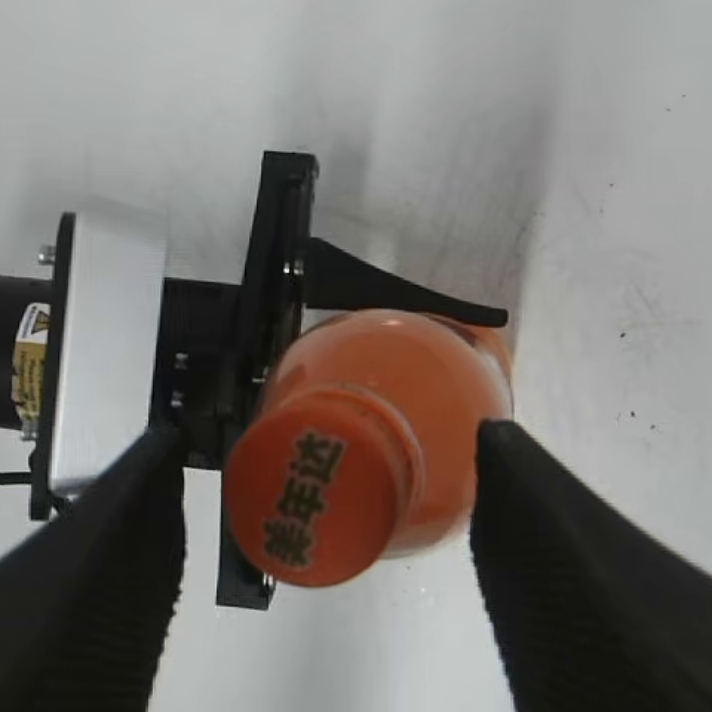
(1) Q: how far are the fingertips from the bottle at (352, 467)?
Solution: approx 0.008 m
